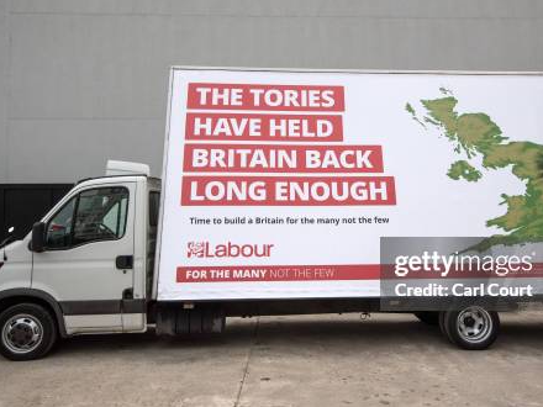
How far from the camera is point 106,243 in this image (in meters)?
6.68

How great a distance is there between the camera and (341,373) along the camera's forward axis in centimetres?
602

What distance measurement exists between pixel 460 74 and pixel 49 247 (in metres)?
5.74

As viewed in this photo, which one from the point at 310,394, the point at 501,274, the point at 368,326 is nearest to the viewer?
the point at 310,394

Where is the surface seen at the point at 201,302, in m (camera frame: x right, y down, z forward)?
(-0.87, 1.25, 6.70)

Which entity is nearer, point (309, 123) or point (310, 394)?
point (310, 394)

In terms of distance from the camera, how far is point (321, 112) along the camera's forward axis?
6.74m

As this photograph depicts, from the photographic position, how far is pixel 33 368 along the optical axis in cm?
650

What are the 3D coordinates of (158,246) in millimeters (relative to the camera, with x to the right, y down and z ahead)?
(-1343, 506, 6403)

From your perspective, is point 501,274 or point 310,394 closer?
point 310,394

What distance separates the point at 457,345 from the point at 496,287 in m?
1.03

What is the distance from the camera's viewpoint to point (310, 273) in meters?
6.37

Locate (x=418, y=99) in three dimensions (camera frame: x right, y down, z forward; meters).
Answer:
(1.95, -1.38, 6.73)

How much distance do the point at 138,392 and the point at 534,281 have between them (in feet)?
15.8

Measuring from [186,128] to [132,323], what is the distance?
2519mm

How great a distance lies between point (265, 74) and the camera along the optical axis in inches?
272

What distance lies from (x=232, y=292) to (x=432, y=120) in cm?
337

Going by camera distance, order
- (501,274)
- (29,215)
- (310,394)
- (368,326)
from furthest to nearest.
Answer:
(29,215), (368,326), (501,274), (310,394)

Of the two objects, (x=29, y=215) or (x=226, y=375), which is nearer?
(x=226, y=375)

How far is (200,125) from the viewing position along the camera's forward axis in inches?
264

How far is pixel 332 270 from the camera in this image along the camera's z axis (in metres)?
6.36

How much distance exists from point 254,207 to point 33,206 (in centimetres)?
893

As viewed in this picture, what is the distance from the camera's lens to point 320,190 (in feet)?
21.3
